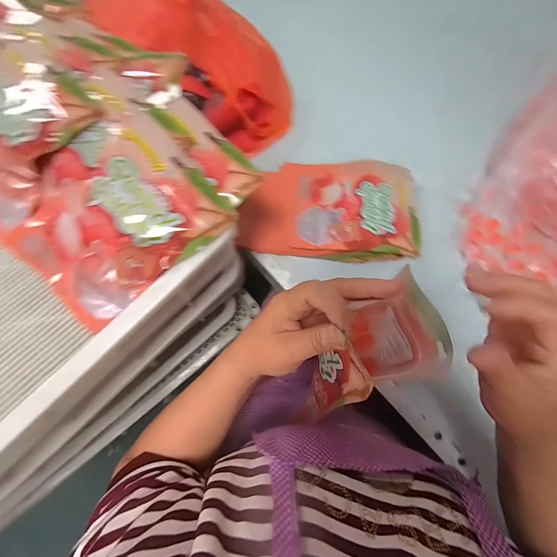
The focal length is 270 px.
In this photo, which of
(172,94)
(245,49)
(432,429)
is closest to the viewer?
(172,94)

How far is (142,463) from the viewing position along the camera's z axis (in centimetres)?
26.8

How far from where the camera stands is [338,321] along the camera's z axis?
7.39 inches

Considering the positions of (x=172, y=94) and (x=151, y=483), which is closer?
(x=151, y=483)

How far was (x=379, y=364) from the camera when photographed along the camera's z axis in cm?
27.1

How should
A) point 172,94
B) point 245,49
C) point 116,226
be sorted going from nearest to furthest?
point 116,226
point 172,94
point 245,49

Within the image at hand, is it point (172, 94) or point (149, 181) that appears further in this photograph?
point (172, 94)

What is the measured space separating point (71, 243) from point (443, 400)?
51.3cm

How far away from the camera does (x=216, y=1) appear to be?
45.5cm

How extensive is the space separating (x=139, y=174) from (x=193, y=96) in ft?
0.871

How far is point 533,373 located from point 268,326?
0.610 feet

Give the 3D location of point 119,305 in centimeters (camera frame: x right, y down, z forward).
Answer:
(-18.0, 3.0, 30.5)

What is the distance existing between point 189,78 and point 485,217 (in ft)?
1.786

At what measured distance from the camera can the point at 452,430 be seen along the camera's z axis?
0.374 m

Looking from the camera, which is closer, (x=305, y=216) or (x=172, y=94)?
(x=172, y=94)

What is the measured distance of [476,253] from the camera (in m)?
0.447

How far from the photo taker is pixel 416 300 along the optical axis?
20.9 cm

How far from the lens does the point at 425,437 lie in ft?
1.214

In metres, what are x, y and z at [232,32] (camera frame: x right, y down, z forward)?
(-0.079, -0.425, 0.467)

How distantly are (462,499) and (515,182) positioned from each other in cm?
47.4

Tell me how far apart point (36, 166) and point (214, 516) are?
1.247 feet

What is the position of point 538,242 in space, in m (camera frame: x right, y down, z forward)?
(0.427, -0.060, 0.444)

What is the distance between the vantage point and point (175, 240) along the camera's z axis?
28.3cm
